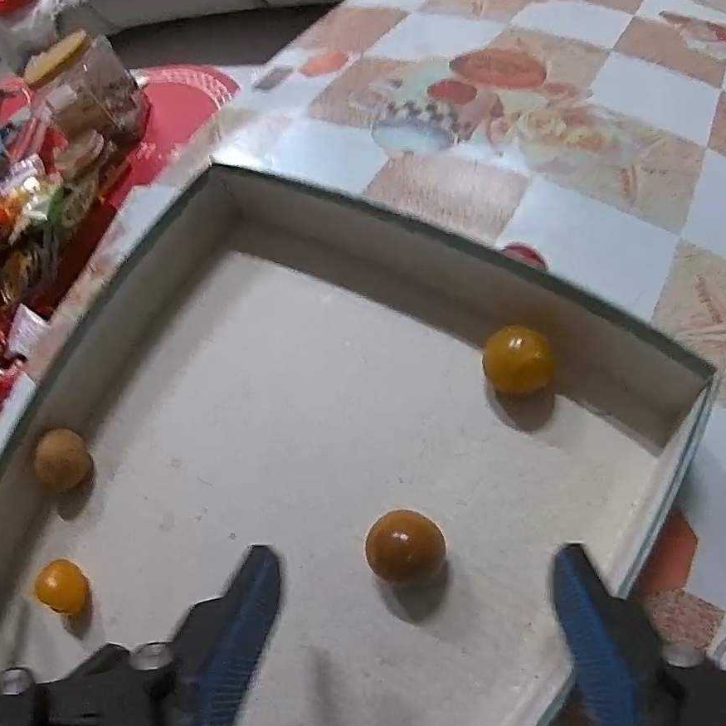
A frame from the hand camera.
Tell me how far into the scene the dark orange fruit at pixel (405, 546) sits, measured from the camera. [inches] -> 5.4
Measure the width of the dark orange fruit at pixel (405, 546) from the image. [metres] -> 0.023
